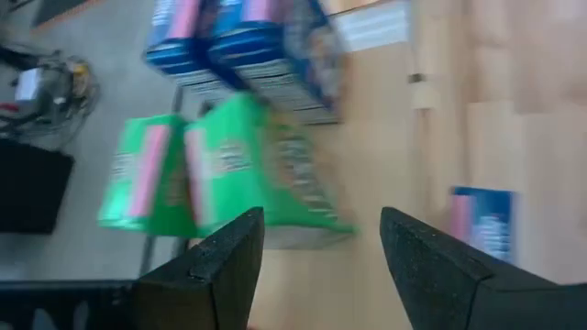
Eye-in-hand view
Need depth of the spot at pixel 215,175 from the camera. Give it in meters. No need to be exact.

0.16m

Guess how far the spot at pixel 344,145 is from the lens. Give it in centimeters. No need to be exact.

25cm

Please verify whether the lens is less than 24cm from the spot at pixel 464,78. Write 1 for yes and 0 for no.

0

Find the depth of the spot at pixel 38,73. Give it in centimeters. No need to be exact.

255cm

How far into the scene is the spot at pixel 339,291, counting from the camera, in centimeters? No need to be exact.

22cm

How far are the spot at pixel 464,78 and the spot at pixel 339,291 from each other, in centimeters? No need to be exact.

30cm

